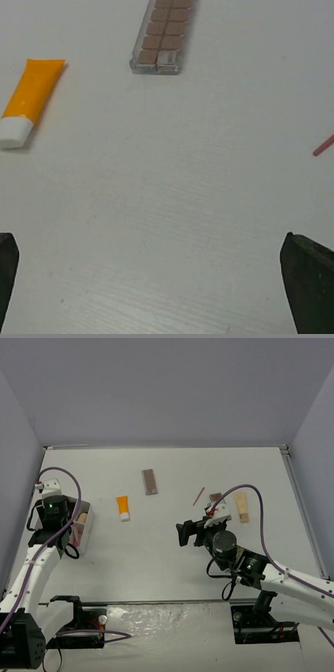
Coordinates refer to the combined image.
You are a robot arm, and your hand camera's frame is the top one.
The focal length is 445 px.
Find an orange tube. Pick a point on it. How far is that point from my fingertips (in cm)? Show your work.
Where the fingertips would meet: at (145, 243), depth: about 14.9 cm
Orange tube: at (29, 103), depth: about 43.6 cm
Forward = object depth - fingertip depth = 43.6 - 14.9 = 28.7 cm
Right of the fingertips: about -11.4 cm
Down from the fingertips: about -9.8 cm
Distance = sqrt(forward^2 + right^2 + down^2) = sqrt(28.7^2 + (-11.4)^2 + (-9.8)^2) = 32.4 cm
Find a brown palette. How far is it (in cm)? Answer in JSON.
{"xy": [165, 12], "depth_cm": 47.5}
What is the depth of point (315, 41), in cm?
42.9
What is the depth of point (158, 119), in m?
0.417
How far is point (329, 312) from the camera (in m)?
0.108
